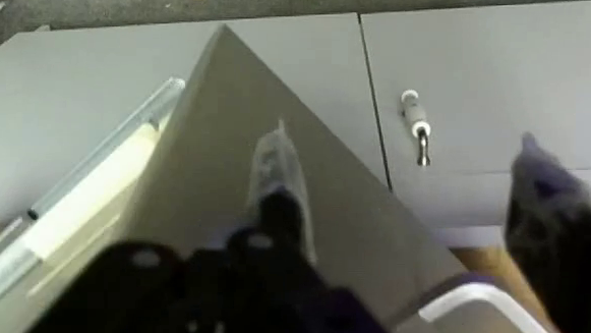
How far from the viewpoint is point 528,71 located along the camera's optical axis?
37.10 inches

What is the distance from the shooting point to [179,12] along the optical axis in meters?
1.40

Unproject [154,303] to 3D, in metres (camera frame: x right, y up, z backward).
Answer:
(-0.021, -0.020, -0.109)

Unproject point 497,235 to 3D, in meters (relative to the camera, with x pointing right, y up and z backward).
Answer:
(0.155, -0.053, -0.589)

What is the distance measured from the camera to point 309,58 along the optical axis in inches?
41.76

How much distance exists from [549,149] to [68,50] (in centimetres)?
77.4

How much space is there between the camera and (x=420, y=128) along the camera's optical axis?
2.417 feet

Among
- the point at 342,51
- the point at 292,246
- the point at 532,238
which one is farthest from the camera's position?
the point at 342,51

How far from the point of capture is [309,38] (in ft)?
3.82

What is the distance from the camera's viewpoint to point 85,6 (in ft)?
4.57

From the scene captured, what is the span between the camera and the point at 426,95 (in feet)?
2.92

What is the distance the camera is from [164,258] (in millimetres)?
118

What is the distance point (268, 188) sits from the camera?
0.15 m

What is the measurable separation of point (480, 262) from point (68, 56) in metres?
0.80

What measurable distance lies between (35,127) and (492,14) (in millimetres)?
747

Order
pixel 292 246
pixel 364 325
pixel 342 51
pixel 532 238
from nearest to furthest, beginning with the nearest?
pixel 364 325 < pixel 292 246 < pixel 532 238 < pixel 342 51

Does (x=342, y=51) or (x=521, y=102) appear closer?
(x=521, y=102)

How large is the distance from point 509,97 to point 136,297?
2.649 ft

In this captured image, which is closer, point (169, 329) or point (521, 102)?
point (169, 329)

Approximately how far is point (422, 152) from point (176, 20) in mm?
803

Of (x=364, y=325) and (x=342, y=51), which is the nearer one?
(x=364, y=325)

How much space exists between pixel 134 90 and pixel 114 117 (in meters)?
0.10

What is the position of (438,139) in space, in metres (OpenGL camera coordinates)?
(0.145, 0.028, -0.769)
